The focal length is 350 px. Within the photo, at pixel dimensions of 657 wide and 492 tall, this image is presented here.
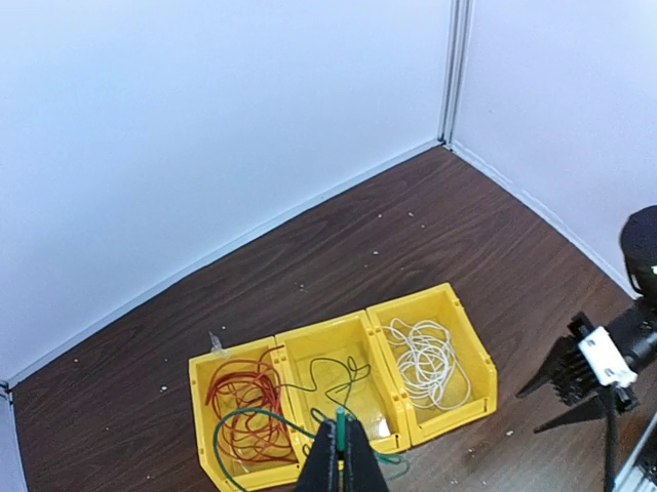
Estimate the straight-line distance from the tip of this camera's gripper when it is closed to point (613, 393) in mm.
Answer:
246

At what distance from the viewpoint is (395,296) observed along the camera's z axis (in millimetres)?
533

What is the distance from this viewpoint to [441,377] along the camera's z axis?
0.435 metres

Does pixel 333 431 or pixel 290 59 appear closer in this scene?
pixel 333 431

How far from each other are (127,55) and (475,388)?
0.628 meters

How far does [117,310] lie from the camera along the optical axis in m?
0.556

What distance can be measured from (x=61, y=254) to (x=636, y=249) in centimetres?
71.0

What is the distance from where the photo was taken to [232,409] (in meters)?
0.436

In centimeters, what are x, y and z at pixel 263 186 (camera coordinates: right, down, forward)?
(-13.3, -12.7, 60.8)

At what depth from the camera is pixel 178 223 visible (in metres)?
0.548

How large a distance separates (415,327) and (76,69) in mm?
575

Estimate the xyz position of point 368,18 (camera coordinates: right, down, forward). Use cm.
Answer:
(5.2, -40.2, 49.0)

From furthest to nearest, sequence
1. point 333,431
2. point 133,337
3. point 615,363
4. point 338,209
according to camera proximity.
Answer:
point 338,209
point 133,337
point 615,363
point 333,431

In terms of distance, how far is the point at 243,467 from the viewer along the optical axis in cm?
38.5

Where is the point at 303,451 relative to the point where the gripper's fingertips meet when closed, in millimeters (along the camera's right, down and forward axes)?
(-39, 164, 248)

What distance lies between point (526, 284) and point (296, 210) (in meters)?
0.444

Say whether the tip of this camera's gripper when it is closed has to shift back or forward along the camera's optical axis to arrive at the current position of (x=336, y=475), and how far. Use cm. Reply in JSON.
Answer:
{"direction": "back", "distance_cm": 2.5}

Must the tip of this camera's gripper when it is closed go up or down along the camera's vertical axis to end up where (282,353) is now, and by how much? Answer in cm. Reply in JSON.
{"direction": "down", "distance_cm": 6.5}

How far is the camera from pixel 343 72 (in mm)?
541

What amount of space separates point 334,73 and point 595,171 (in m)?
0.506

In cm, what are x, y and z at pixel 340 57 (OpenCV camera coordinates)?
(0.5, -33.5, 51.9)

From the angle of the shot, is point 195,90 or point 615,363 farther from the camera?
point 195,90

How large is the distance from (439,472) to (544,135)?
61.9 cm

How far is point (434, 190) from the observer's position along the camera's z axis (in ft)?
2.196

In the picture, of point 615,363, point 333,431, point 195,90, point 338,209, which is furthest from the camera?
point 338,209

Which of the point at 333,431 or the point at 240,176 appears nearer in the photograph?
the point at 333,431

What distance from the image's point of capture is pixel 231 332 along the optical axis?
51.5 cm
